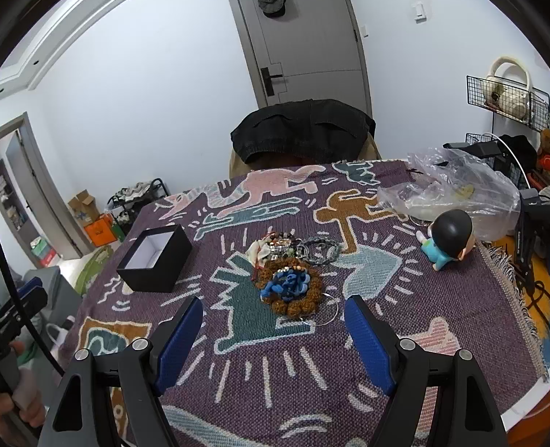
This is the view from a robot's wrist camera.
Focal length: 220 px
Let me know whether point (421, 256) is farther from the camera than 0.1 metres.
yes
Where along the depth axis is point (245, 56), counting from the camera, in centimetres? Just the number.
130.5
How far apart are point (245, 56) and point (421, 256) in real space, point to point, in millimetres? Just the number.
1695
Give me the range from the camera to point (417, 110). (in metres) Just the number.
0.907
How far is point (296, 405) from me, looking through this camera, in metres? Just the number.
0.167
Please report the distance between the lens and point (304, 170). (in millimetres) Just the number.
550
